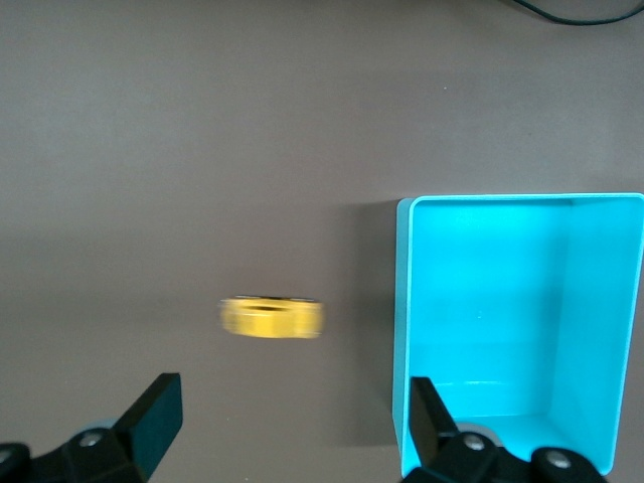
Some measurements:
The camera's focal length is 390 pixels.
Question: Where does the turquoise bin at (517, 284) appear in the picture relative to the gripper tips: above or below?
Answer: In the picture, the turquoise bin at (517, 284) is above the gripper tips.

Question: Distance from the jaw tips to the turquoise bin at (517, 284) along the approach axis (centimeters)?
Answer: 33.2 cm along the approach axis.

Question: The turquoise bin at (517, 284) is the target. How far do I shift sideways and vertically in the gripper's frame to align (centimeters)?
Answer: Move 26.3 cm to the right and 3.2 cm down.

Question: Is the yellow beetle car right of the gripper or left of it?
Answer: Left, I think.

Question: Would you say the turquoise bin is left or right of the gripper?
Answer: It's right for the turquoise bin.

